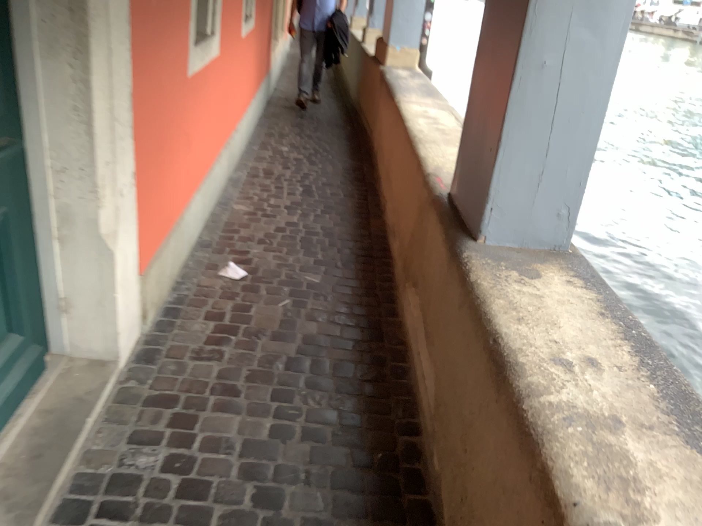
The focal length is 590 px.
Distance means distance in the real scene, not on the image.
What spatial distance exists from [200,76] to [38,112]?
126cm

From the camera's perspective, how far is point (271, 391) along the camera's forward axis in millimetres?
2084

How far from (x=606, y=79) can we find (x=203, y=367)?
1.64 m

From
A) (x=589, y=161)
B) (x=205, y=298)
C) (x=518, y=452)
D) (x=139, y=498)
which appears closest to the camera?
(x=518, y=452)

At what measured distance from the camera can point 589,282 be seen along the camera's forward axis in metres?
1.71

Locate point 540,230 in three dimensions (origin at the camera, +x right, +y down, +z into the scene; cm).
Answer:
(62, -11, 186)

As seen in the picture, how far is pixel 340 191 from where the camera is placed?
4.24 m

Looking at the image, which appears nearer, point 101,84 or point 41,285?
point 101,84

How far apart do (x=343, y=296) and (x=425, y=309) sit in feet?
2.04

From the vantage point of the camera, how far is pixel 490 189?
180 cm

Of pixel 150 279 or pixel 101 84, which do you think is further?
pixel 150 279

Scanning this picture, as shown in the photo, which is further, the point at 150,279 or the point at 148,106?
the point at 150,279

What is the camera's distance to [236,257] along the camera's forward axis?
306 cm

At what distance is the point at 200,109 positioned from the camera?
292 cm

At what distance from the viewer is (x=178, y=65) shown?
2.36 metres

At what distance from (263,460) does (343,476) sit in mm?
246

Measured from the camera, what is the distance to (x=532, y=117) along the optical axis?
67.6 inches

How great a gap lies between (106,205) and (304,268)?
1329 mm

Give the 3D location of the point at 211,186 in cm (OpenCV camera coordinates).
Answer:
(-79, -46, 346)

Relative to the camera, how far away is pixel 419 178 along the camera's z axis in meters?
2.78

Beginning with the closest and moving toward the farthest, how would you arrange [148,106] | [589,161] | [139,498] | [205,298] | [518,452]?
[518,452]
[139,498]
[589,161]
[148,106]
[205,298]

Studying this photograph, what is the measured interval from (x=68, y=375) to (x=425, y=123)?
93.3 inches

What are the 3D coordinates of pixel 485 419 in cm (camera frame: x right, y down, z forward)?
(32, 36, 136)
